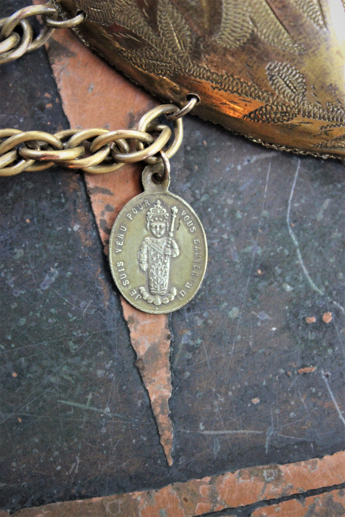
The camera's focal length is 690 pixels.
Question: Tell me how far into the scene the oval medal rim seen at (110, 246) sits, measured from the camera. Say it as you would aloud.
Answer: Ten centimetres

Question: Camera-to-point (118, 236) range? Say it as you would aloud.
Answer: Ten centimetres

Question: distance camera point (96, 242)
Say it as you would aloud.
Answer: Eleven centimetres

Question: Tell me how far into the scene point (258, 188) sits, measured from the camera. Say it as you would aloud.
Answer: Eleven centimetres

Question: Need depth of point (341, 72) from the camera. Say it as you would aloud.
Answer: Ten centimetres

